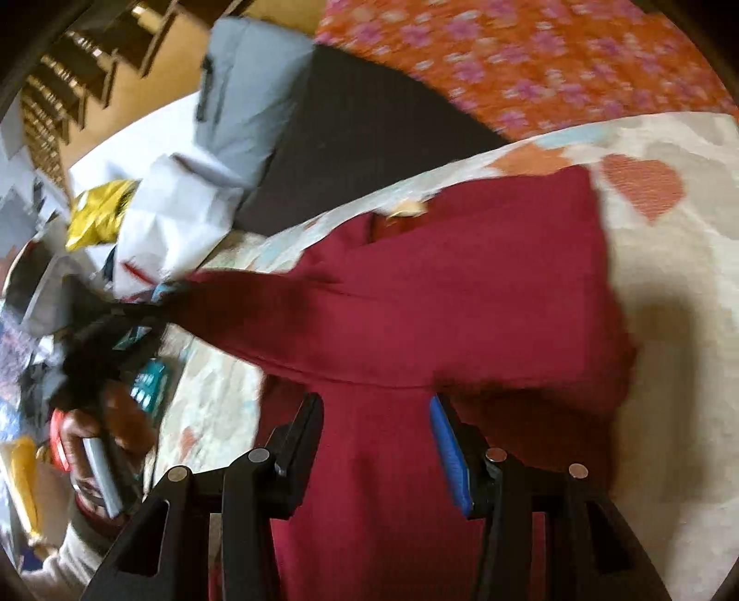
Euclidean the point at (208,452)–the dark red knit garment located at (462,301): 422 millimeters
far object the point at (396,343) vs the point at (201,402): the point at (201,402)
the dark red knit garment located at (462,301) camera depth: 189 millimeters
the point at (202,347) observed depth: 557 millimeters
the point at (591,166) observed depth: 170 millimeters
